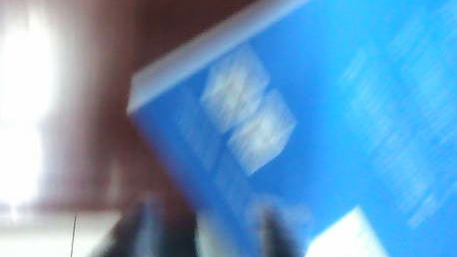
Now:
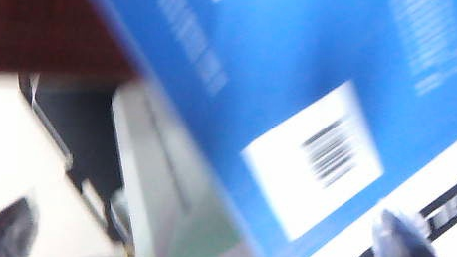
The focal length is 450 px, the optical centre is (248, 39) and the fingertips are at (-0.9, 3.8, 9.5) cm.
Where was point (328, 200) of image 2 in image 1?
out of view
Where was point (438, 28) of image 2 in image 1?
[414, 177]
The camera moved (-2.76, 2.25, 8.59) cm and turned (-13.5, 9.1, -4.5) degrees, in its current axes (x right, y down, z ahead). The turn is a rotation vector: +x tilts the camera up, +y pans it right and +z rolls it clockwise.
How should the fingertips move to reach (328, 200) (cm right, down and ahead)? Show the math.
Same point in image 1: out of view, so can't triangulate
Depth ≈ 17.0 cm
Right of the camera = (x - centre x) * depth / focal length = (328 - 248) * 17.0 / 450 = 3.0 cm
Down from the camera = (y - centre y) * depth / focal length = (200 - 39) * 17.0 / 450 = 6.1 cm
From the fingertips = (right, down, depth) - fingertips = (3.0, 6.1, 17.0) - (-0.9, 3.8, 9.5) = (3.9, 2.3, 7.5) cm
Between the fingers? no
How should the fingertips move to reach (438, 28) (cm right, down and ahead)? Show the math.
Same point in image 1: (414, 177)
Lens distortion: small
With the camera's turn undone = (414, 177) rotated by (13.5, -9.1, 4.5) degrees = (325, 72)
Parallax in x = 325 - 438 = -113 px
Pixels from centre = 325 - 248 = 77 px
Depth = (focal length * move right - pixels from centre * move ahead) / parallax = (450 * (-2.76) - 77 * 8.59) / (-113) = (-1242 - 661.43) / (-113) = -1903.43 / (-113) = 16.8 cm
Right of the camera = (x - centre x) * depth / focal length = (438 - 248) * 16.8 / 450 = 7.1 cm
Down from the camera = (y - centre y) * depth / focal length = (28 - 39) * 16.8 / 450 = -0.4 cm
From the fingertips = (right, down, depth) - fingertips = (7.1, -0.4, 16.8) - (-0.9, 3.8, 9.5) = (8.0, -4.2, 7.3) cm
Between the fingers? no
